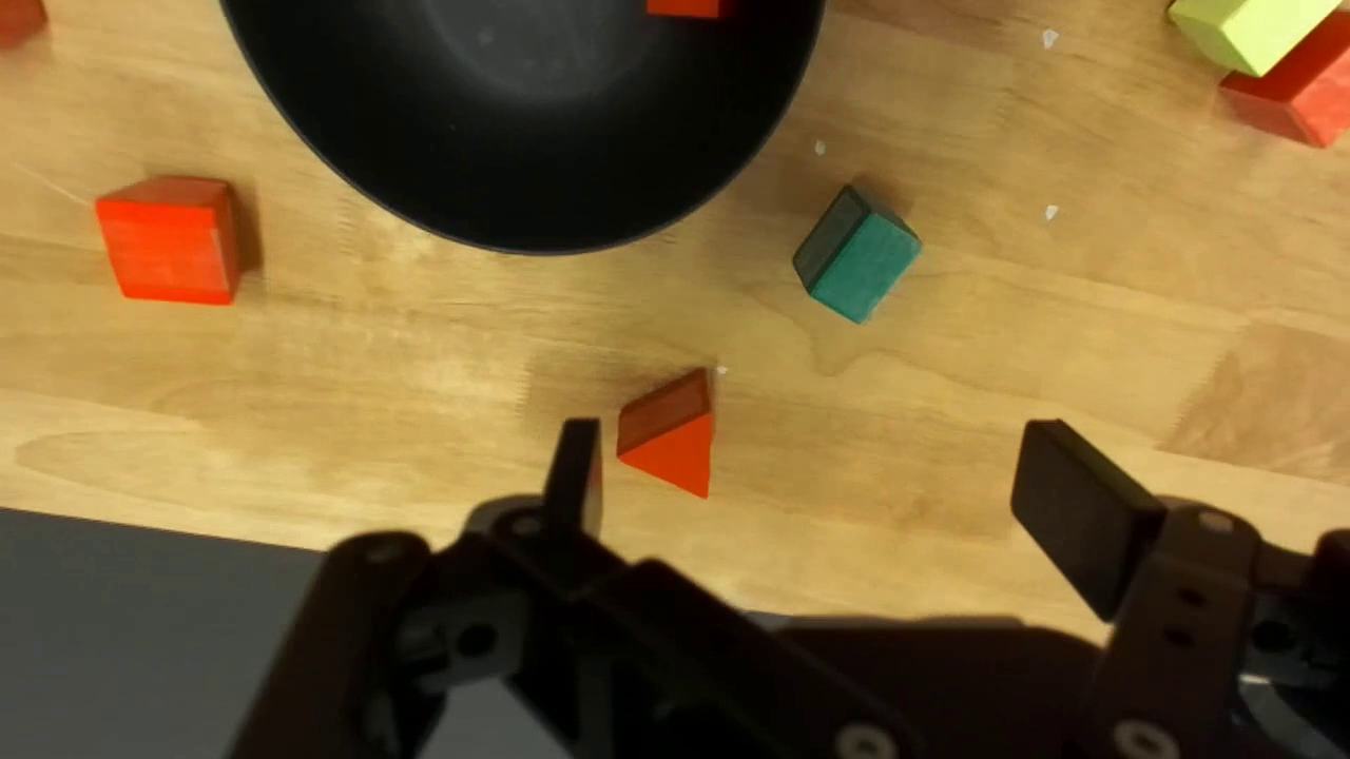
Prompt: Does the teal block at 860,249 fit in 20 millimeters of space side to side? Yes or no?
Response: no

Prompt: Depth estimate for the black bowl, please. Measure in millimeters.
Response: 291

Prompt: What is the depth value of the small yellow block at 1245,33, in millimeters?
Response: 267

